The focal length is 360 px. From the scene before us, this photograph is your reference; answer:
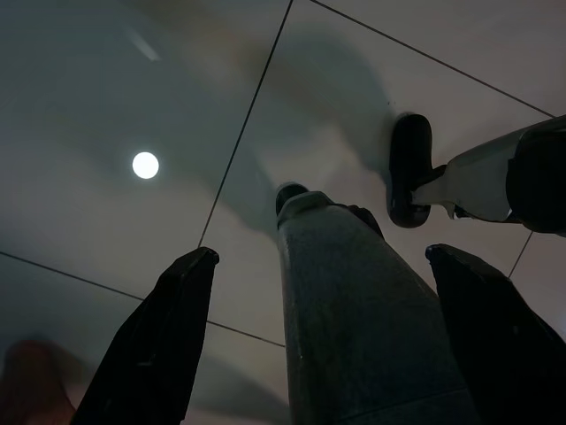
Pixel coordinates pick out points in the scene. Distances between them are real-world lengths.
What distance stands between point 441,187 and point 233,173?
0.333 m

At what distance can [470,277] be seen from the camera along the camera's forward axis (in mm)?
90

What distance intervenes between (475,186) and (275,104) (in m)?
0.342

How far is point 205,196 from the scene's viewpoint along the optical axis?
0.619 metres

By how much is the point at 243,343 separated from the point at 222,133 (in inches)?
15.60

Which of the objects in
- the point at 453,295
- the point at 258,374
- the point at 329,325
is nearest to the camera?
the point at 453,295

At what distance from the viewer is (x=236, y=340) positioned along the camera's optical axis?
680mm

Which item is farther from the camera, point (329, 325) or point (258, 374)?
point (258, 374)

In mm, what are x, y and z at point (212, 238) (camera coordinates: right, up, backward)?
(-139, -47, -635)

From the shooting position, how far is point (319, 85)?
603mm

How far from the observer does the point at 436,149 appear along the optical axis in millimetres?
648

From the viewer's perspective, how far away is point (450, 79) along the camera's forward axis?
2.055 ft

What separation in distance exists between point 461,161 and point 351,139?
0.725ft

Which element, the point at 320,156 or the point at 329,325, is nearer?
the point at 329,325

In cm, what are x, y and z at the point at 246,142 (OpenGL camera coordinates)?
(-7.5, 11.8, -60.8)

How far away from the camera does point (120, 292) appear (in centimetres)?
63.7

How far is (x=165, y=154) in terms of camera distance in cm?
59.9

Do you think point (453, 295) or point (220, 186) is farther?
point (220, 186)

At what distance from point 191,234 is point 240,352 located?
0.253m

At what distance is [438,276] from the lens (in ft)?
0.351

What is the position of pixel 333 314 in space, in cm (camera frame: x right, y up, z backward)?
(1.5, -3.6, -12.5)

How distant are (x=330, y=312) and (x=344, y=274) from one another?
22 millimetres

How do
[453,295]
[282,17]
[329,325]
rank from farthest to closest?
[282,17]
[329,325]
[453,295]
